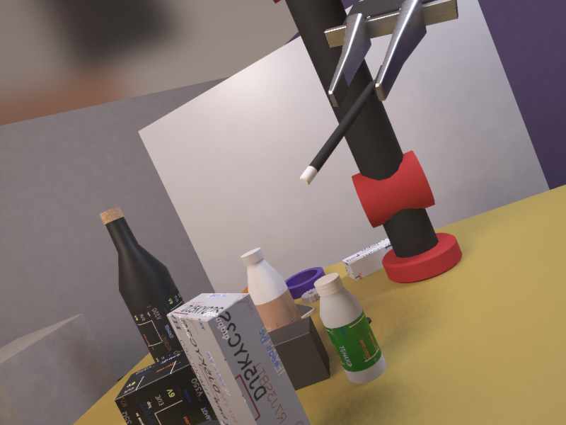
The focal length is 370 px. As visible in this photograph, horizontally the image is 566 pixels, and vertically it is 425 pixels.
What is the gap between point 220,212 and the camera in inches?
43.96

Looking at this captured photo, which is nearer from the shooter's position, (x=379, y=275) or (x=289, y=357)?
(x=289, y=357)

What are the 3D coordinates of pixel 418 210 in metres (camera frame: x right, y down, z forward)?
(0.218, -0.003, 0.595)

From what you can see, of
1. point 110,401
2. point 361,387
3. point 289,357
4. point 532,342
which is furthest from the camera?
point 110,401

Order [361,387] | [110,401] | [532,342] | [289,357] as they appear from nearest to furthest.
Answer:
[532,342], [361,387], [289,357], [110,401]

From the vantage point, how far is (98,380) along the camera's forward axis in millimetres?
2016

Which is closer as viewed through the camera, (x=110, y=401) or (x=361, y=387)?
(x=361, y=387)

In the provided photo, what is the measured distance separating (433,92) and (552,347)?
0.701 meters

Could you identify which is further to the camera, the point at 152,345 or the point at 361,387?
the point at 152,345

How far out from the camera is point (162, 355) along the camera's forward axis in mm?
544

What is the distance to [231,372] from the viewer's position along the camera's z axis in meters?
0.251

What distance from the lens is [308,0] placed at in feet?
1.721

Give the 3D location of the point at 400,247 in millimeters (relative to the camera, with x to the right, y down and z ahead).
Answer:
(195, 58, 611)

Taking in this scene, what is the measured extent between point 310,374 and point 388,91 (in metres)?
0.326

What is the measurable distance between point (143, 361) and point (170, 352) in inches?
12.43

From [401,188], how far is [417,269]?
128 mm

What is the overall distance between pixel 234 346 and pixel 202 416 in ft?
0.866

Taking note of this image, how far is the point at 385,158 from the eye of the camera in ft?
1.886

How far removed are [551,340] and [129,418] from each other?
0.466 meters

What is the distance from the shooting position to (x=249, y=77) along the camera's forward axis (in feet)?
3.295

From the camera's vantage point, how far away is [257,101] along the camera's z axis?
1012mm

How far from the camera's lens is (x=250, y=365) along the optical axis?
0.260 m

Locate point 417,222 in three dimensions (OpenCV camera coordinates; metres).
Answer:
(0.216, 0.016, 0.592)
